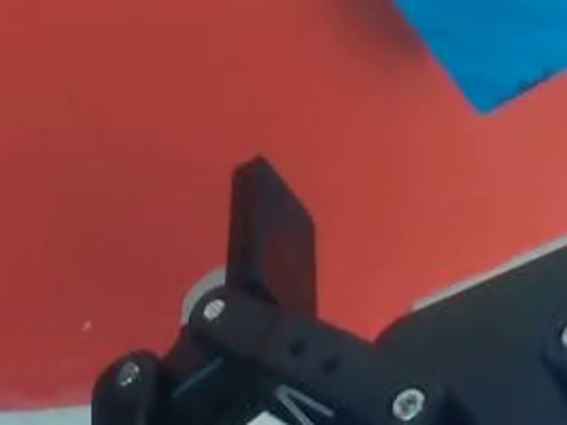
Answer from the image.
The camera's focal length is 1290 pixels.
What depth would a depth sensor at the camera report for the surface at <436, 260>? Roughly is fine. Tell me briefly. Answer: I'd estimate 0.41m.
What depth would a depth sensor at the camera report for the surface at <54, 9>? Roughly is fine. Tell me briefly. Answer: I'd estimate 0.37m.
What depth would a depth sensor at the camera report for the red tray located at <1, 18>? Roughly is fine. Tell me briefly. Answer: I'd estimate 0.38m.
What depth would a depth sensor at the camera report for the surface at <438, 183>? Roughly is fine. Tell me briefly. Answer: I'd estimate 0.40m.
